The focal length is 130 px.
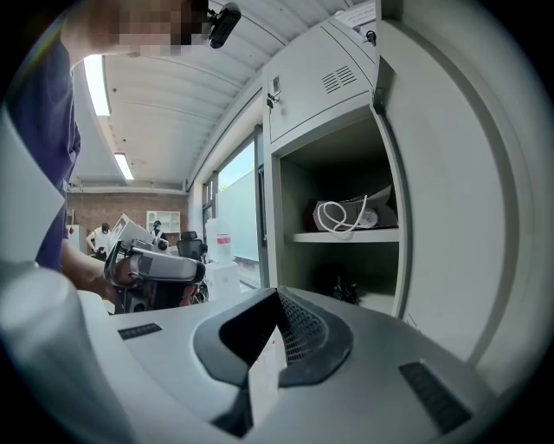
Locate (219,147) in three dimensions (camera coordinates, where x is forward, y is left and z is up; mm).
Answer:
(1900, 960, 1206)

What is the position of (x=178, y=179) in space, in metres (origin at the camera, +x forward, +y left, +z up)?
(3.155, 2.839, 1.174)

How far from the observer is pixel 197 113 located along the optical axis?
53.95 inches

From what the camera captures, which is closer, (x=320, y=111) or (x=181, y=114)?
(x=320, y=111)

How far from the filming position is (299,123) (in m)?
0.248

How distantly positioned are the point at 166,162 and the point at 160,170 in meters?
0.422

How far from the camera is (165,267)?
0.108 m

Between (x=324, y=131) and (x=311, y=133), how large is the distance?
0.027 m

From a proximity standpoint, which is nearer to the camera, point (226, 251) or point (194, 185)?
point (226, 251)

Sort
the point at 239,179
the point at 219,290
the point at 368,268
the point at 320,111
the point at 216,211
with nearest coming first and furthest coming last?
the point at 320,111 < the point at 368,268 < the point at 219,290 < the point at 239,179 < the point at 216,211

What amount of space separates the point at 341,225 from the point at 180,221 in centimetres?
423.7

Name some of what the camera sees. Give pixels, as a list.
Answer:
- coiled white cable (342,218)

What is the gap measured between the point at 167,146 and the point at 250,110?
70.85 inches

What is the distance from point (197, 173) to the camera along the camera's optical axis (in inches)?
108.52

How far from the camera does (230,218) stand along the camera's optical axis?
7.107ft

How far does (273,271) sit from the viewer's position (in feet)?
1.014

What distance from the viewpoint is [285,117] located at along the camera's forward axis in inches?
10.88

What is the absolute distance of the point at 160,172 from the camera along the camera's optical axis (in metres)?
2.518
